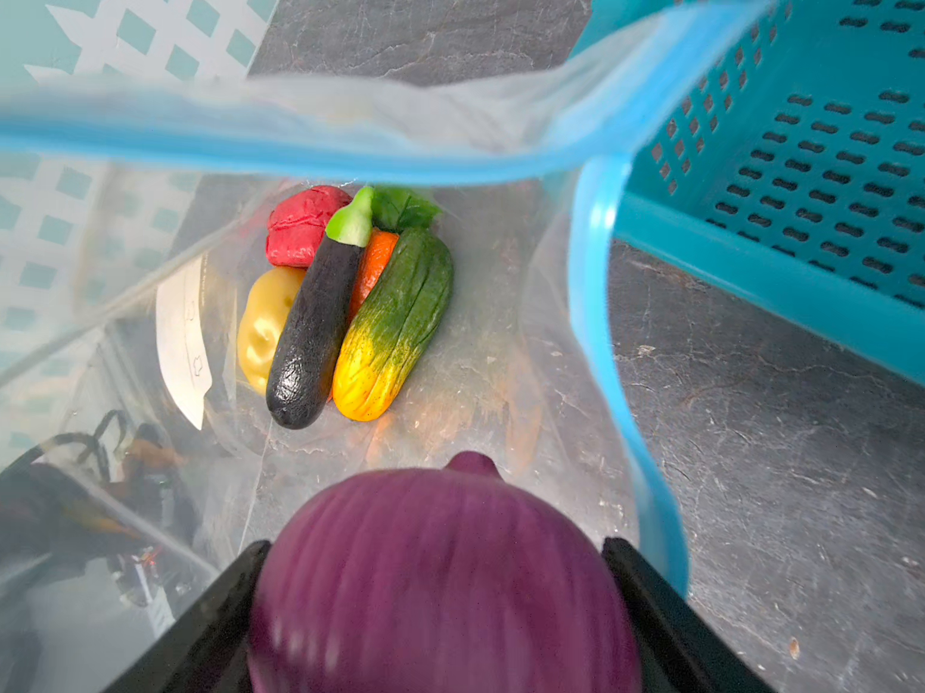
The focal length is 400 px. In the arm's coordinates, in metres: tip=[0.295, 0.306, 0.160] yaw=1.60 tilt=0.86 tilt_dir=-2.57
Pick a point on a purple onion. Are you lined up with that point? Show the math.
Purple onion: at (444, 593)
Going straight down, the gripper lands at: (575, 498)
Offset right in the image ≈ 0.021 m, ignoring height (the point only appears left of the landing spot because of the viewpoint)
Offset up in the image ≈ 0.006 m, ignoring height (the point only appears below the landing spot because of the viewpoint)
Image right, in the arm's axes = (cos(yaw), sin(yaw)) = (cos(1.60), sin(1.60)) = (-0.029, 1.000)
Image up, in the arm's axes = (-sin(yaw), cos(yaw)) = (-1.000, -0.029)
Move = offset right * image right + offset up * image up = 0.021 * (-0.029, 1.000) + 0.006 * (-1.000, -0.029) = (-0.007, 0.021) m
Target = tip + move = (0.295, 0.306) + (-0.007, 0.021) = (0.288, 0.327) m
Length of the move = sqrt((-0.007)^2 + 0.021^2) = 0.022 m
Lined up (within 0.02 m)? 0.022 >= 0.02, so no
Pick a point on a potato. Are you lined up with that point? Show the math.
Potato: at (263, 328)
Going straight down, the gripper lands at: (575, 498)
Offset right in the image ≈ -0.195 m
Offset up in the image ≈ 0.103 m
Image right, in the arm's axes = (cos(yaw), sin(yaw)) = (cos(1.60), sin(1.60)) = (-0.029, 1.000)
Image up, in the arm's axes = (-sin(yaw), cos(yaw)) = (-1.000, -0.029)
Move = offset right * image right + offset up * image up = -0.195 * (-0.029, 1.000) + 0.103 * (-1.000, -0.029) = (-0.097, -0.198) m
Target = tip + move = (0.295, 0.306) + (-0.097, -0.198) = (0.198, 0.108) m
Length of the move = sqrt((-0.097)^2 + (-0.198)^2) = 0.220 m
Lined up (within 0.02 m)? 0.220 >= 0.02, so no
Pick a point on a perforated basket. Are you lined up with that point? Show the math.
Perforated basket: at (868, 156)
Going straight down, the gripper lands at: (575, 498)
Offset right in the image ≈ 0.138 m
Offset up in the image ≈ 0.140 m
Image right, in the arm's axes = (cos(yaw), sin(yaw)) = (cos(1.60), sin(1.60)) = (-0.029, 1.000)
Image up, in the arm's axes = (-sin(yaw), cos(yaw)) = (-1.000, -0.029)
Move = offset right * image right + offset up * image up = 0.138 * (-0.029, 1.000) + 0.140 * (-1.000, -0.029) = (-0.144, 0.134) m
Target = tip + move = (0.295, 0.306) + (-0.144, 0.134) = (0.151, 0.440) m
Length of the move = sqrt((-0.144)^2 + 0.134^2) = 0.197 m
Lined up (within 0.02 m)? 0.197 >= 0.02, so no
